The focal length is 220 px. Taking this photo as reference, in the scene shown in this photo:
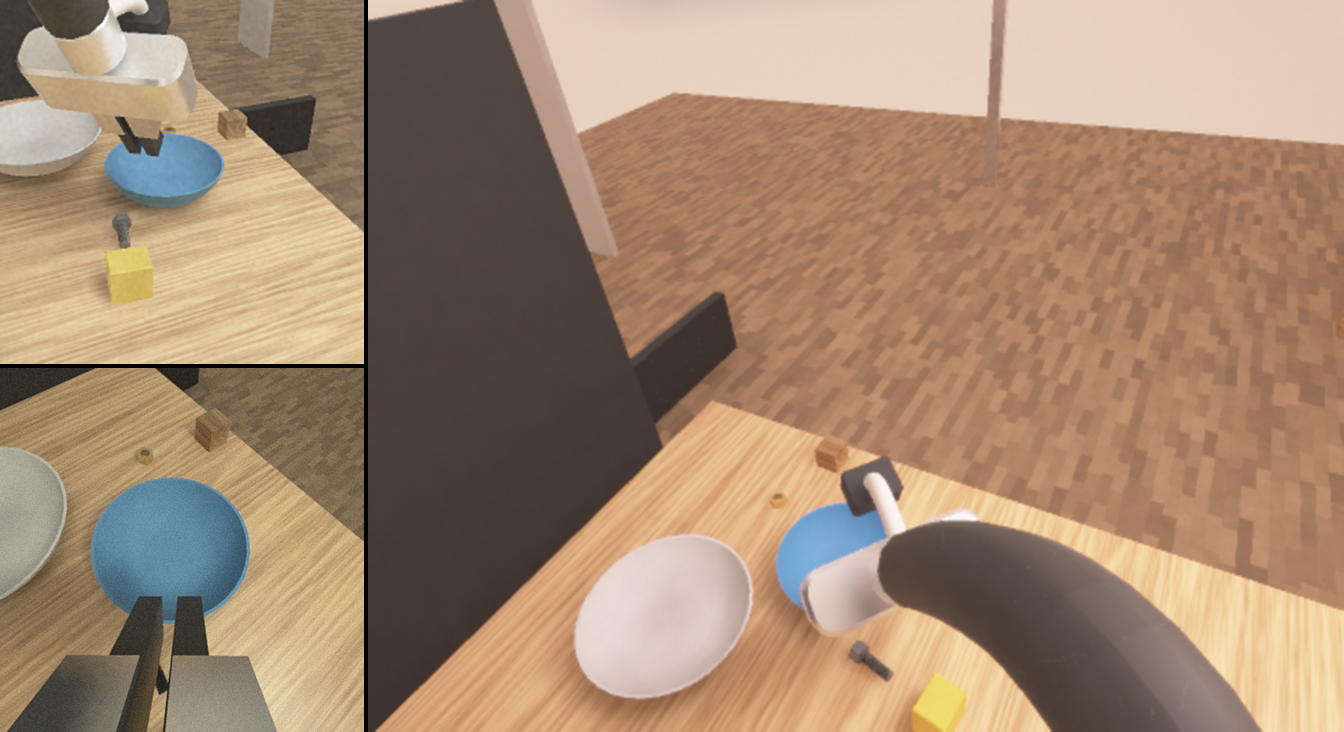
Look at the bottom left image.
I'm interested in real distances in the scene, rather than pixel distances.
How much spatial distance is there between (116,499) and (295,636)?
0.722 ft

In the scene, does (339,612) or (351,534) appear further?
(351,534)

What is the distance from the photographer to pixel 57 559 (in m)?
0.237

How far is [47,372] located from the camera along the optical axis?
462 mm

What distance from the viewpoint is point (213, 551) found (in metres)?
0.234

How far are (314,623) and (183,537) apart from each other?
15.8 cm

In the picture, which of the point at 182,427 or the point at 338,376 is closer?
the point at 182,427

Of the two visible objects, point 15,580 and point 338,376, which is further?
point 338,376

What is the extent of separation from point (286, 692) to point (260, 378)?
2.306m

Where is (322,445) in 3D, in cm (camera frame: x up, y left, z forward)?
(74.4, -99.7, 155.3)

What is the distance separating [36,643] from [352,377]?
107.23 inches

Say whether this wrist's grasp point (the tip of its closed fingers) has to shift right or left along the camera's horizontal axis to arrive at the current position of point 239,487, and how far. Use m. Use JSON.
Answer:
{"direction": "right", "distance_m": 0.078}

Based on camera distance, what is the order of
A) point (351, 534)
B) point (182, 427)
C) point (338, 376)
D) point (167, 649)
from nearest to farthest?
point (167, 649), point (351, 534), point (182, 427), point (338, 376)

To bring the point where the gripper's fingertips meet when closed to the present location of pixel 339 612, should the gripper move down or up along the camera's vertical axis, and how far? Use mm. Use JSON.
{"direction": "down", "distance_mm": 28}

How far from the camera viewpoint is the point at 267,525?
10.06 inches

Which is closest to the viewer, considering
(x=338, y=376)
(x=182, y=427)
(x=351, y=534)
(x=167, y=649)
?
(x=167, y=649)

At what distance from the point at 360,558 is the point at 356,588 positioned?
0.036 meters

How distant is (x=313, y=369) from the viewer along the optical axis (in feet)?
6.122

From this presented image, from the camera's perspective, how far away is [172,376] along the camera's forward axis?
5.196 ft

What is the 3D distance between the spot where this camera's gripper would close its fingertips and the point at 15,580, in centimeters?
18.7

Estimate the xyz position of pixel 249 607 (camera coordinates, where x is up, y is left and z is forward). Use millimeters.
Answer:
(-58, -68, 221)

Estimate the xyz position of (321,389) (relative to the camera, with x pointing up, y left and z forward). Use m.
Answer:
(1.295, -1.132, 1.771)

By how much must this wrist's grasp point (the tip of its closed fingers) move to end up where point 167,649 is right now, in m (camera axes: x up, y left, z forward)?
(-0.059, 0.008, 0.089)

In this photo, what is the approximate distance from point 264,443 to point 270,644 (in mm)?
1667

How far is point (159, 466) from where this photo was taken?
0.285 metres

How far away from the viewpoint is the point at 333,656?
0.205 metres

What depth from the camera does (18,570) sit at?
0.744ft
